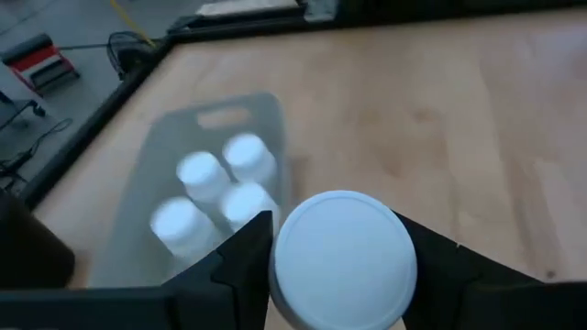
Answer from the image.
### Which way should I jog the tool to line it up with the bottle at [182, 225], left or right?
left

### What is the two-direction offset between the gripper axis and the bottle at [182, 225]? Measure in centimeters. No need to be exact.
10 to the left; 6 down

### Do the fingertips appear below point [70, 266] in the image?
no

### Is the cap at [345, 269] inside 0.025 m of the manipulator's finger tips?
no

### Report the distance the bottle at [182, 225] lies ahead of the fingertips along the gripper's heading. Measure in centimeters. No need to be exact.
10

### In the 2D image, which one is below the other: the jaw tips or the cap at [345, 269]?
the cap at [345, 269]

